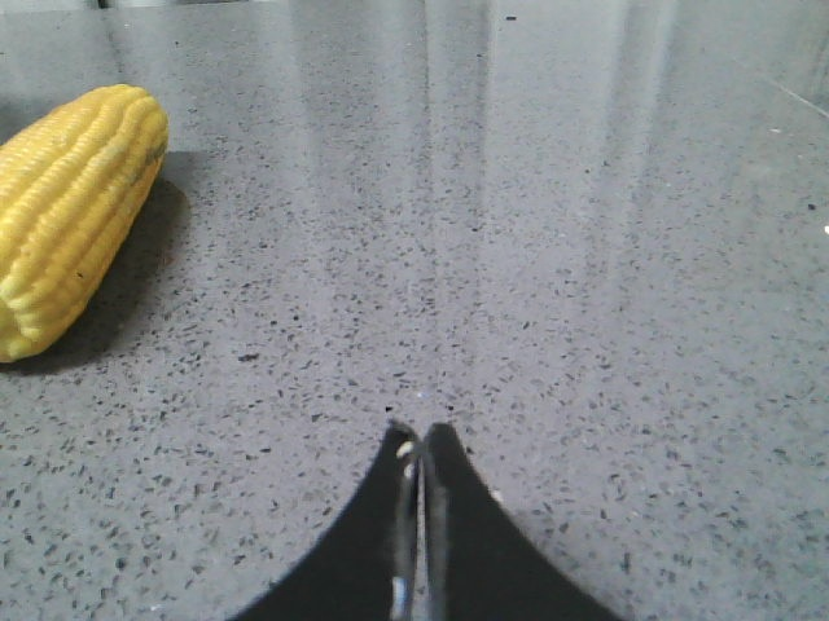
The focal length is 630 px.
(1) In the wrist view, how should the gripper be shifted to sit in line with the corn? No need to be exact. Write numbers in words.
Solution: eleven centimetres to the left / three centimetres up
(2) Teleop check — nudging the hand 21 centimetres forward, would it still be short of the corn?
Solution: nope
